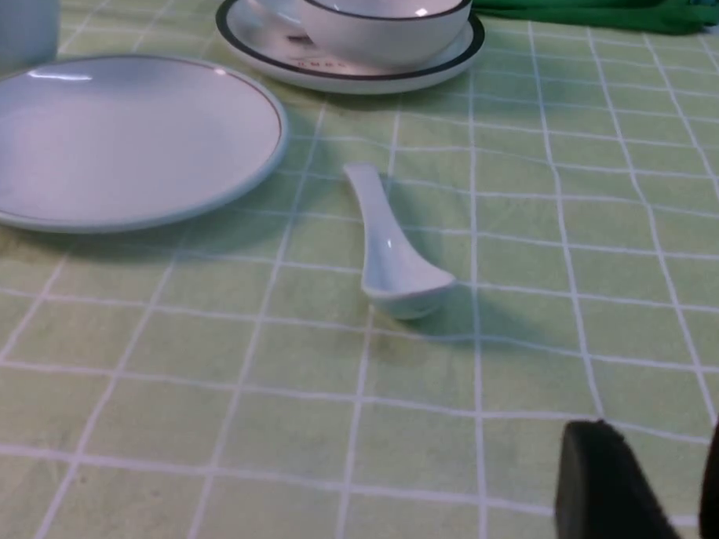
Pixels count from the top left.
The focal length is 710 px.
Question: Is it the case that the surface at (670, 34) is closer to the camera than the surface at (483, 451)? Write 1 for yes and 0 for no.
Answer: 0

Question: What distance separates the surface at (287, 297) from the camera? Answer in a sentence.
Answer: It's 12.9 in away.

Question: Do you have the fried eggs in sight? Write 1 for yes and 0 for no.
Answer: 0

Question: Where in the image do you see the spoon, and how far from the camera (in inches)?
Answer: (389, 249), 13.8 in

